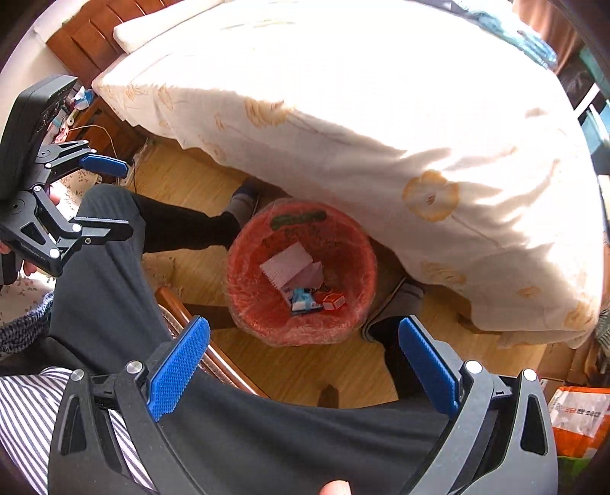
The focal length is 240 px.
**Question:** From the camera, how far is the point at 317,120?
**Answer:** Approximately 25.2 centimetres.

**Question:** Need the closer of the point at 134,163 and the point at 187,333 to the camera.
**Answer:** The point at 187,333, I think.

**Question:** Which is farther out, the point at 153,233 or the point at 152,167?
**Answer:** Looks like the point at 152,167.

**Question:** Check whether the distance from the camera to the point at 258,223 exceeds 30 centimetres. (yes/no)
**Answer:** yes

